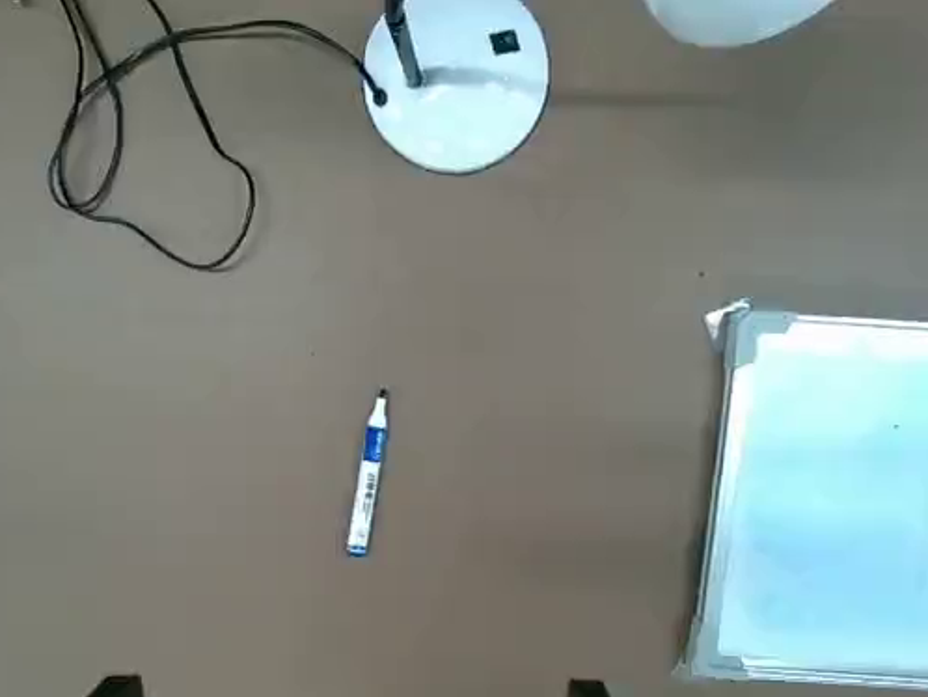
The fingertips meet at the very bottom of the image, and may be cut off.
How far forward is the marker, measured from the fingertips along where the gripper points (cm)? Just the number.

42.4

